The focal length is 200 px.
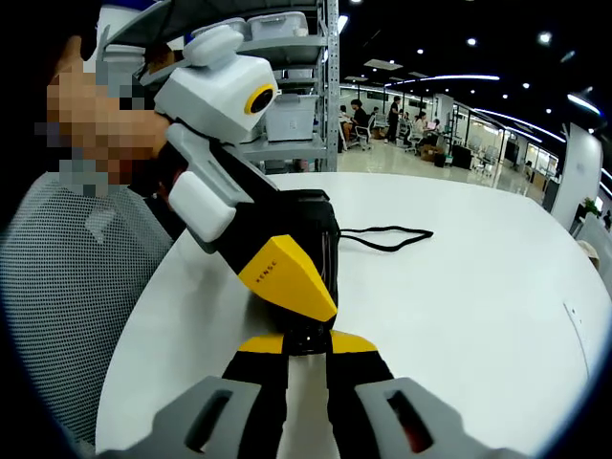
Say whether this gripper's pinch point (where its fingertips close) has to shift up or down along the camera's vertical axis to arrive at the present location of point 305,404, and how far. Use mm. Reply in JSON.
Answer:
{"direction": "down", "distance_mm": 42}

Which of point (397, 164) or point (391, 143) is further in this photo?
point (391, 143)

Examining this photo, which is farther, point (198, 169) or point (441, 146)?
point (441, 146)

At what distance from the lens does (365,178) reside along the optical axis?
0.413 m

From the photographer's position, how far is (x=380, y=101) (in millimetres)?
4669

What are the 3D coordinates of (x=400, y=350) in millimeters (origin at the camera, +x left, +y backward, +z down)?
(-67, -121, 84)

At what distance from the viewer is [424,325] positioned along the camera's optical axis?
0.136 metres

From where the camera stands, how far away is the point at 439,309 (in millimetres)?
146

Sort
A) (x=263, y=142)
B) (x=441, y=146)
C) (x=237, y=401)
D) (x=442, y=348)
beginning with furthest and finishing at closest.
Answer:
(x=441, y=146), (x=263, y=142), (x=442, y=348), (x=237, y=401)

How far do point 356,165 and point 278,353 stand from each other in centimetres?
331.6

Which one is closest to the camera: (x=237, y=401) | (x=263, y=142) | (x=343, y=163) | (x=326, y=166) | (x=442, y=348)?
(x=237, y=401)

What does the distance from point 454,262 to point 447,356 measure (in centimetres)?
12.5

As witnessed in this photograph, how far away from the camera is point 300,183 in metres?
0.384

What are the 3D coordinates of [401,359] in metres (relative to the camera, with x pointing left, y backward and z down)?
(-0.066, -0.115, 0.088)

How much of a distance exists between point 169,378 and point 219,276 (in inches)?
4.43

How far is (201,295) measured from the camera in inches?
6.51

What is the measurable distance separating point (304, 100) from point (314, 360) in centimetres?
107.0

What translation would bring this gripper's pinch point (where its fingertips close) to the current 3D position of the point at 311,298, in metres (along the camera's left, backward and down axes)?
(0.003, 0.027, -0.031)

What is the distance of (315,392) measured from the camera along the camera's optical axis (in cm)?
10.1

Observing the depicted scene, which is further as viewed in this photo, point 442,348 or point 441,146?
point 441,146

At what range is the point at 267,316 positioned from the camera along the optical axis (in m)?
0.152

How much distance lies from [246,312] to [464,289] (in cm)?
21.4

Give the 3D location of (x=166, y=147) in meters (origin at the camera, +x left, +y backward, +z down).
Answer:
(0.083, -0.089, -0.052)

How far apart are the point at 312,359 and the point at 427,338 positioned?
92 mm

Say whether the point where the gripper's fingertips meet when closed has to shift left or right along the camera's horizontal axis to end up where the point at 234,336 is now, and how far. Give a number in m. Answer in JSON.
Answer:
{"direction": "left", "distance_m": 0.061}

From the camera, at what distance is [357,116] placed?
12.524 feet

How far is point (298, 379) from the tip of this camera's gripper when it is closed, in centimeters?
3.7
